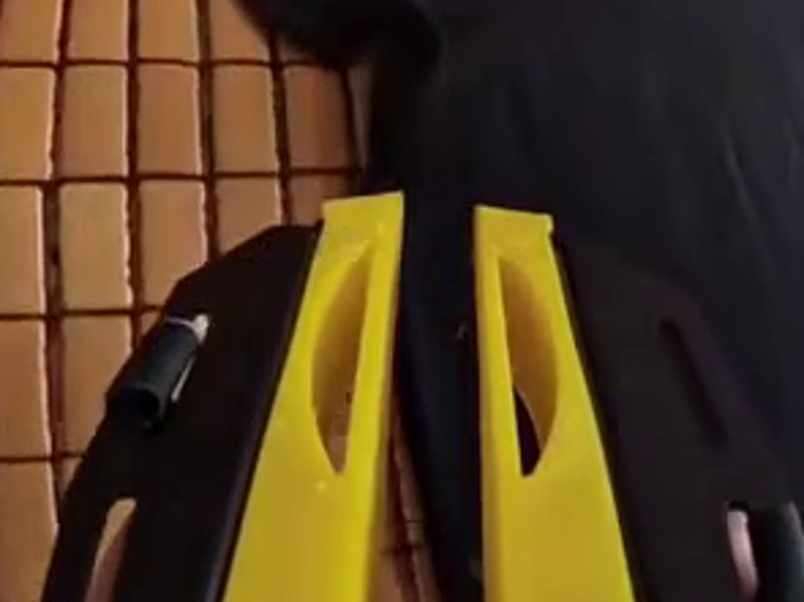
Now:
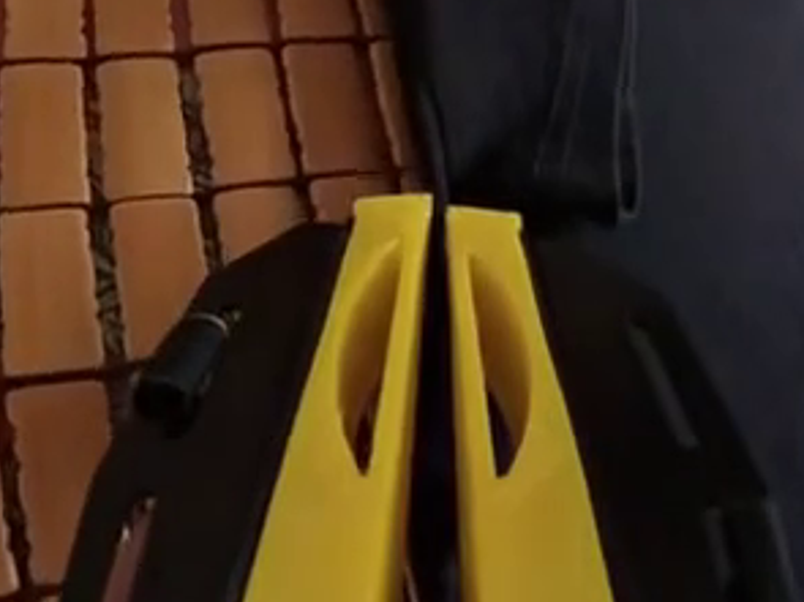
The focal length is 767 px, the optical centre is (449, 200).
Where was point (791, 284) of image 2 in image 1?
[679, 118]
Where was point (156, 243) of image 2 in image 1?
[237, 13]
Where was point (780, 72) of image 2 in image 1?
out of view
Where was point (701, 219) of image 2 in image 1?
[611, 60]
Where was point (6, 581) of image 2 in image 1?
[117, 187]
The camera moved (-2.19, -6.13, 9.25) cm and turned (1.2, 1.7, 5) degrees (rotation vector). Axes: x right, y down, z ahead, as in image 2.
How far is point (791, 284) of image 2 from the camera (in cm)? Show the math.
Match in image 1: (679, 118)
Lens distortion: too large to triangulate
Estimated depth ~ 22.2 cm
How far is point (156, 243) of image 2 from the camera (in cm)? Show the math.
Match in image 1: (237, 13)
Lens distortion: too large to triangulate
Estimated depth ~ 16.0 cm
